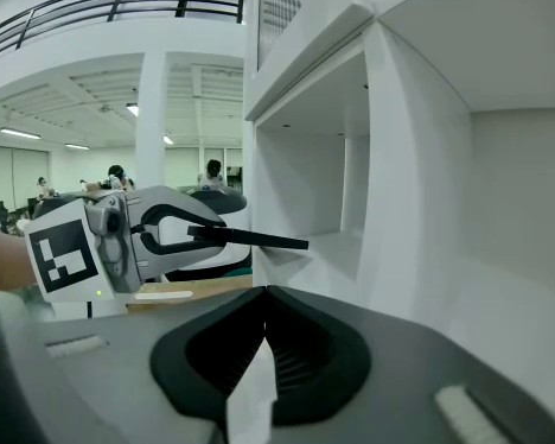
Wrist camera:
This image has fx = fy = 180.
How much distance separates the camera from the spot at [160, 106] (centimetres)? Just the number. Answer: 123
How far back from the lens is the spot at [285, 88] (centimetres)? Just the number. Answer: 18
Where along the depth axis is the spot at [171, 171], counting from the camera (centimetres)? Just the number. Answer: 358
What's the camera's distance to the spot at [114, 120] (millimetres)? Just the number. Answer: 2553
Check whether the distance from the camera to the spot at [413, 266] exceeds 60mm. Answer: Yes.
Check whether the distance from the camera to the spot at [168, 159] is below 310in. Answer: Yes.
